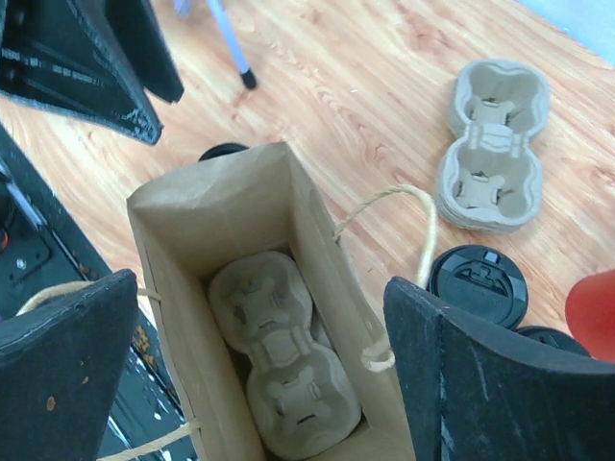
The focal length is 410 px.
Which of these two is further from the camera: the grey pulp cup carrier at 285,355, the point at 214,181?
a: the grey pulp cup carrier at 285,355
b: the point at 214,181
a
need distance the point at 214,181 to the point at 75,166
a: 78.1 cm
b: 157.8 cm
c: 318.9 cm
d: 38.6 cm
d
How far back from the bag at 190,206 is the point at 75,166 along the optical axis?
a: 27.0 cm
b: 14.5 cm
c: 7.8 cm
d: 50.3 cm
a
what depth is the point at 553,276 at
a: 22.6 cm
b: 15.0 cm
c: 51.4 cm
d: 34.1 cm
c
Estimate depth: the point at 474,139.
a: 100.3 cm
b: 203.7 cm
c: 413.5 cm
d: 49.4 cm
d
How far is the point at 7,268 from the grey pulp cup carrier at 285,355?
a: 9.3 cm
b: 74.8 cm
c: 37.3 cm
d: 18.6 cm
c
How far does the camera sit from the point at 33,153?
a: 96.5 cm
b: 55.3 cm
b
